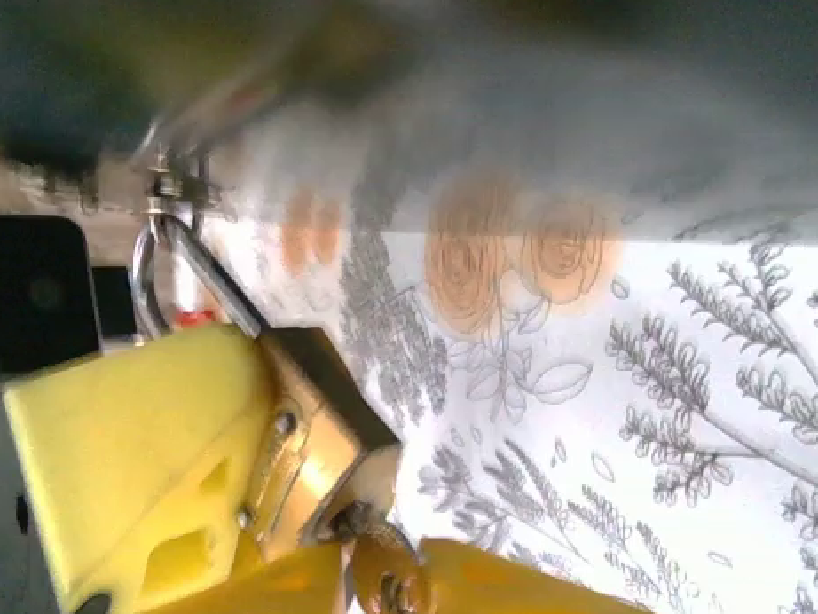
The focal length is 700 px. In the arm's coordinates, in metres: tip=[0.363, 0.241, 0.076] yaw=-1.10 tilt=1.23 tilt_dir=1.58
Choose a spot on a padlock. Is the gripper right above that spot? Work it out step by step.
Padlock: pixel (329, 410)
Spot straight below the gripper: (721, 511)
Offset right in the picture ≈ 0.001 m
Offset up in the picture ≈ 0.022 m
Picture right, in the arm's axes = (cos(yaw), sin(yaw)) = (cos(-1.10), sin(-1.10)) = (0.454, -0.891)
Picture up, in the arm's axes = (-sin(yaw), cos(yaw)) = (0.891, 0.454)
Move = offset right · picture right + offset up · picture up = 0.001 · (0.454, -0.891) + 0.022 · (0.891, 0.454) = (0.020, 0.009) m
Goal = tip + move = (0.363, 0.241) + (0.020, 0.009) = (0.383, 0.250) m
Distance to move = √(0.020² + 0.009²) = 0.022 m
Lined up (within 0.02 m)? 0.022 ≥ 0.02, so no
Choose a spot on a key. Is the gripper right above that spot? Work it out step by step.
Key: pixel (393, 606)
Spot straight below the gripper: (721, 511)
Offset right in the picture ≈ 0.005 m (measured in the arm's xy plane; from this camera angle, the point appears left of the landing spot)
Offset up in the picture ≈ -0.003 m
Picture right, in the arm's axes = (cos(yaw), sin(yaw)) = (cos(-1.10), sin(-1.10)) = (0.454, -0.891)
Picture up, in the arm's axes = (-sin(yaw), cos(yaw)) = (0.891, 0.454)
Move = offset right · picture right + offset up · picture up = 0.005 · (0.454, -0.891) + (-0.003) · (0.891, 0.454) = (0.000, -0.006) m
Goal = tip + move = (0.363, 0.241) + (0.000, -0.006) = (0.363, 0.235) m
Distance to move = √(0.000² + (-0.006)²) = 0.006 m
Lined up (within 0.02 m)? 0.006 < 0.02, so yes
